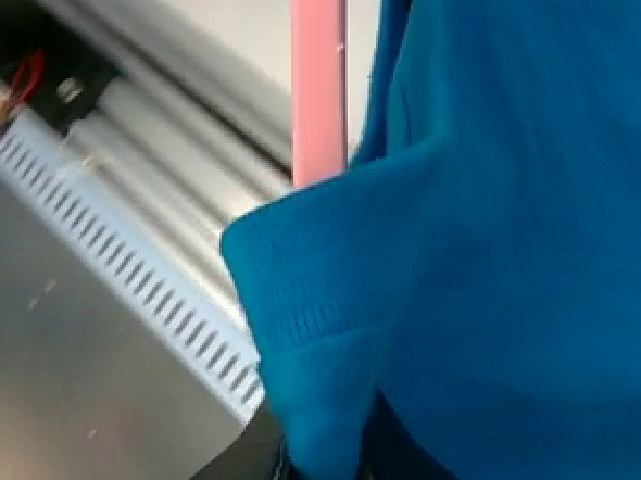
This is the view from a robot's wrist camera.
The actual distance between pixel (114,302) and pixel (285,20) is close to 21.9 centimetres.
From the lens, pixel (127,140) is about 59.3 centimetres away.
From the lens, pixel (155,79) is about 59.2 centimetres away.
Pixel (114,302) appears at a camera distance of 57.2 centimetres.
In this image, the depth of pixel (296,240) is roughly 9.7 centimetres.
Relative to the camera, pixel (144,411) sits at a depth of 54.4 centimetres.
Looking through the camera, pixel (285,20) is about 55.7 centimetres away.
